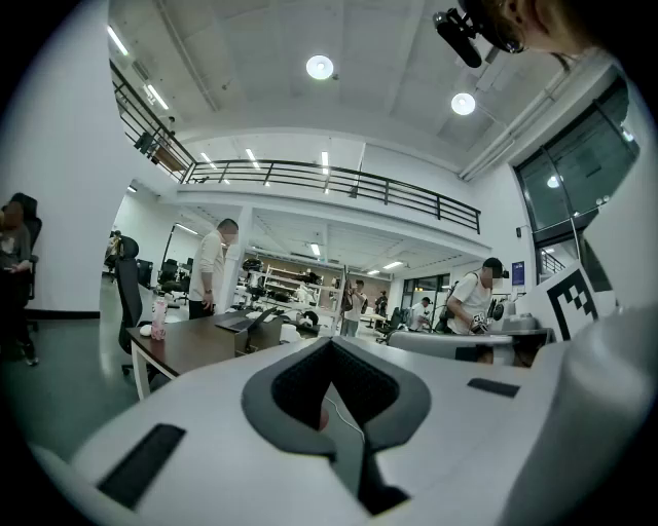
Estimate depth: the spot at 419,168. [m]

3.30

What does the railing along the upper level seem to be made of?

The railing seems to be made of dark-painted metal.

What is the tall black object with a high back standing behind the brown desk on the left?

An office chair

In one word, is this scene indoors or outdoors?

Indoors

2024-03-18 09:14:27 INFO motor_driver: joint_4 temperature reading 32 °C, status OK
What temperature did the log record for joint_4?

The log recorded a temperature of 32 °C for joint_4.

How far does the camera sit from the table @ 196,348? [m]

0.49

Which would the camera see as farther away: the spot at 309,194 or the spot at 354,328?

spot at 354,328

